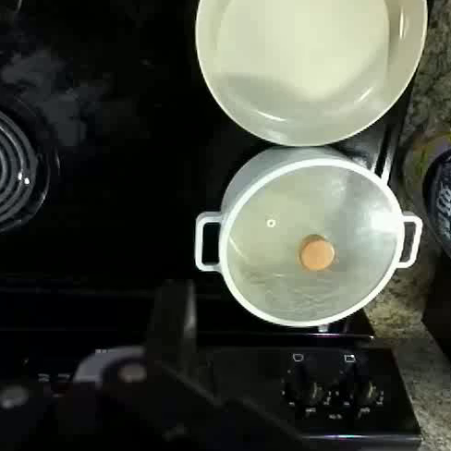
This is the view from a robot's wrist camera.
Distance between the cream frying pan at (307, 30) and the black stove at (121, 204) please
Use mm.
337 mm.
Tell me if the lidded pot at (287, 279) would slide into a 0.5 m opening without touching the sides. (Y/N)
Y.
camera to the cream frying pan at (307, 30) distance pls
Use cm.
84.8 cm.
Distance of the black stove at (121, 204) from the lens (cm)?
93.1 cm.
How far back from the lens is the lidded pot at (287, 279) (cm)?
90.7 cm.
